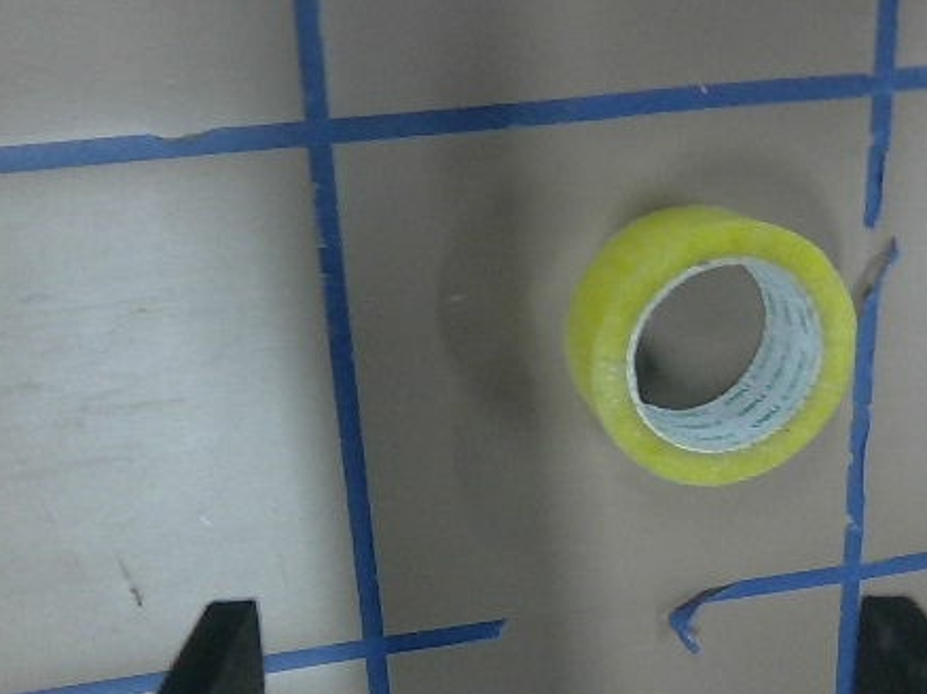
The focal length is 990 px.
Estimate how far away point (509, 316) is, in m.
0.426
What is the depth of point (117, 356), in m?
0.403
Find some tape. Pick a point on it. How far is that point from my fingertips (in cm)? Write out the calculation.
Where the fingertips would meet: pixel (556, 622), depth: about 15.9 cm
Tape: pixel (729, 439), depth: about 41.5 cm
Forward = object depth - fingertip depth = 41.5 - 15.9 = 25.6 cm
Right of the fingertips: about 9.1 cm
Down from the fingertips: about -1.5 cm
Total distance = sqrt(forward^2 + right^2 + down^2) = sqrt(25.6^2 + 9.1^2 + (-1.5)^2) = 27.2 cm
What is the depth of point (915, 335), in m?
0.459
